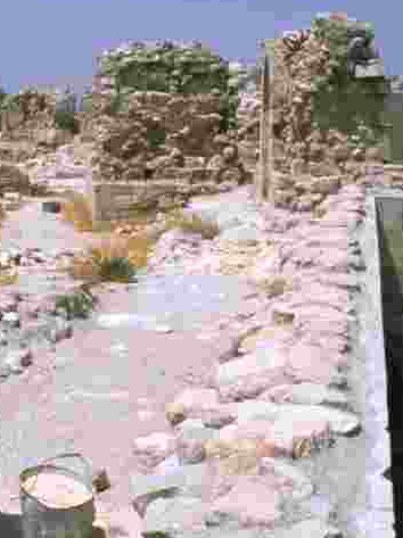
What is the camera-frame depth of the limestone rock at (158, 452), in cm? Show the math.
Edge pixels: (133, 448), (176, 448)
Actual size across the line of sight ~ 17.5 cm
Size in the image = 176 - 133 = 43 px
Focal length ~ 1000 px
Depth = focal length * actual size / size in the image = 1000 * 17.5 / 43 = 407.0 cm
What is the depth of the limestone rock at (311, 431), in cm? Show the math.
Edge pixels: (273, 430), (359, 430)
Actual size across the line of sight ~ 29.1 cm
Size in the image = 359 - 273 = 86 px
Depth = focal length * actual size / size in the image = 1000 * 29.1 / 86 = 338.4 cm
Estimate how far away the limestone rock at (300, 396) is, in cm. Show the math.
Edge pixels: (260, 395), (351, 404)
Actual size across the line of sight ~ 34.2 cm
Size in the image = sqrt((351 - 260)**2 + (404 - 395)**2) = 91 px
Depth = focal length * actual size / size in the image = 1000 * 34.2 / 91 = 375.8 cm
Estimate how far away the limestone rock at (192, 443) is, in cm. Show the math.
Edge pixels: (195, 420), (195, 462)
Actual size across the line of sight ~ 15.1 cm
Size in the image = 462 - 420 = 42 px
Depth = focal length * actual size / size in the image = 1000 * 15.1 / 42 = 359.5 cm
